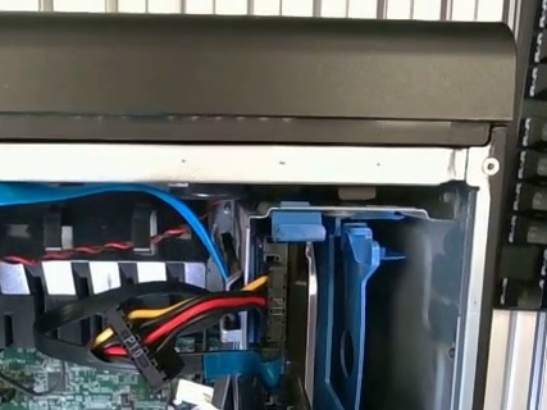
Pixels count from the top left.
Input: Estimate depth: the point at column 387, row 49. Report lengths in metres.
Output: Roughly 0.15 metres.
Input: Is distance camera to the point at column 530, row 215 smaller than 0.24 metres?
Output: No.
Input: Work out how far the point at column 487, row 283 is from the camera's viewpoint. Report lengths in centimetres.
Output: Roughly 16 centimetres.
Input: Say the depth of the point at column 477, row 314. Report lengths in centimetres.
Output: Roughly 16 centimetres.
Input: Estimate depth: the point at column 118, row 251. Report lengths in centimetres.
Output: Roughly 21 centimetres.
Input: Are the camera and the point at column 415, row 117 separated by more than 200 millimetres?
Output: No.
